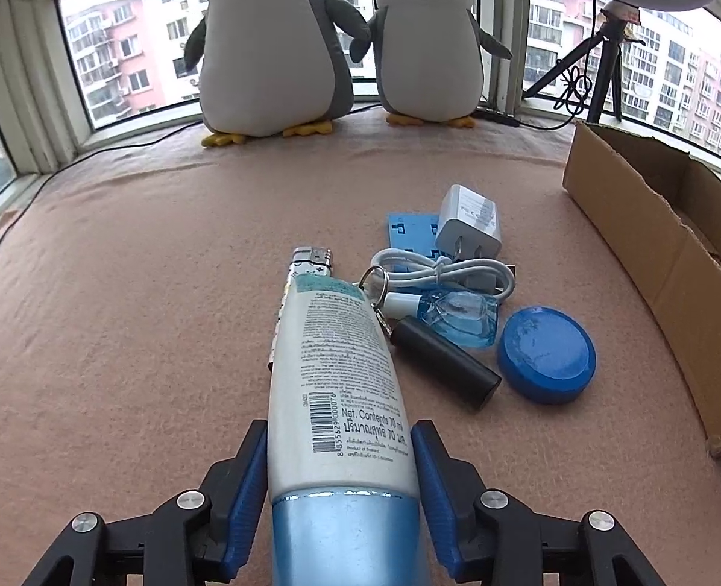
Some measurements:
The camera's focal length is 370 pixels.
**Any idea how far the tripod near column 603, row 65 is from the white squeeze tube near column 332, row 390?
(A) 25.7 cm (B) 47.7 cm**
(B)

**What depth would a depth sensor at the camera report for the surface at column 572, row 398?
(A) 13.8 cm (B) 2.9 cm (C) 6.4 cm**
(A)

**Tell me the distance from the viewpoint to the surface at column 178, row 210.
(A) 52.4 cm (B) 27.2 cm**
(B)

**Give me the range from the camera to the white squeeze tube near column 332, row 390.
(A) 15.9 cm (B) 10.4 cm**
(B)

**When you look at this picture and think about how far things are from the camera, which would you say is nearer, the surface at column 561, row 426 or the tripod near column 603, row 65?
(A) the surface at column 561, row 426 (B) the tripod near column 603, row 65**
(A)

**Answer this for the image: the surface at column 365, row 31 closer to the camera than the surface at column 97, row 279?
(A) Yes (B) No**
(B)

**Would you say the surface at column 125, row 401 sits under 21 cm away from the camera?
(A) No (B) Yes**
(B)

